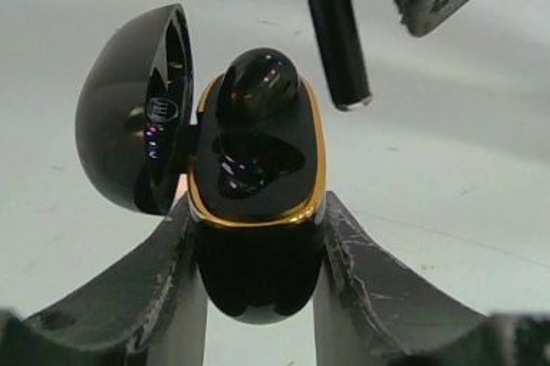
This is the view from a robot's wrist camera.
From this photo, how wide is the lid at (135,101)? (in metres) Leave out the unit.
0.020
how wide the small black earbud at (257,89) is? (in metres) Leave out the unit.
0.016
